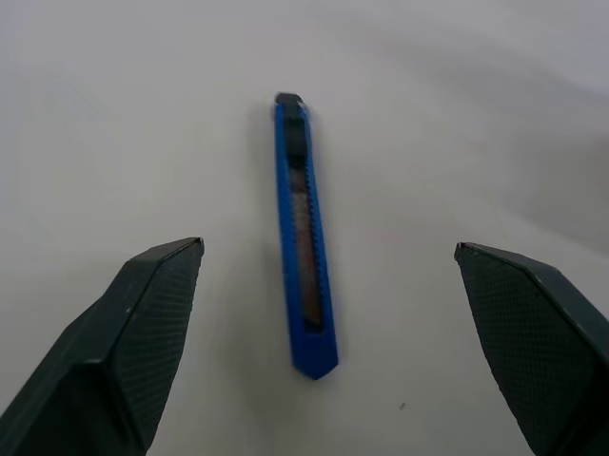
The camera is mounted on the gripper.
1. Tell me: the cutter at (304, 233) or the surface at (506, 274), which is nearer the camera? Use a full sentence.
Between the cutter at (304, 233) and the surface at (506, 274), the one more in the foreground is the surface at (506, 274).
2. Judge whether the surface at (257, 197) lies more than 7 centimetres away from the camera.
yes
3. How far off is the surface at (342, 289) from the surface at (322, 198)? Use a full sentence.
Measured in 3D, the distance from the surface at (322, 198) to the surface at (342, 289) is 3.7 centimetres.
